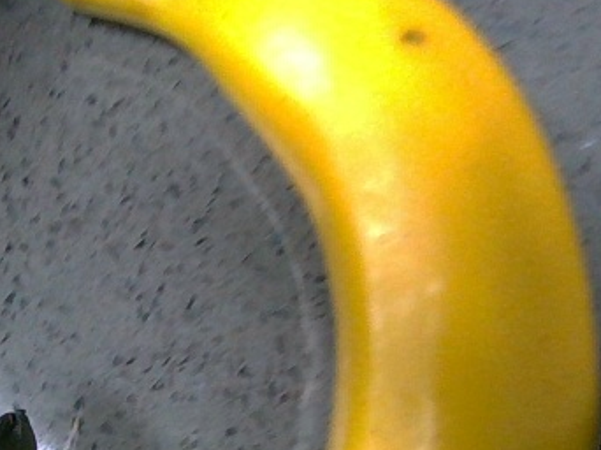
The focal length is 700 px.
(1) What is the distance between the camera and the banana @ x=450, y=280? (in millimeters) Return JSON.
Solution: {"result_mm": 99}
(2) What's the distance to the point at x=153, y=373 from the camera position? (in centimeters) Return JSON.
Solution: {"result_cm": 12.8}
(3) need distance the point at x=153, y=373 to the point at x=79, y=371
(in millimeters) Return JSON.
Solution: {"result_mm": 14}
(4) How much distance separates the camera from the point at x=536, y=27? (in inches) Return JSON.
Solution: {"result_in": 6.1}
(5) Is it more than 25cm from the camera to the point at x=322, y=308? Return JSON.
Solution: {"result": false}
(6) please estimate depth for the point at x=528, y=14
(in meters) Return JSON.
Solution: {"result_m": 0.154}
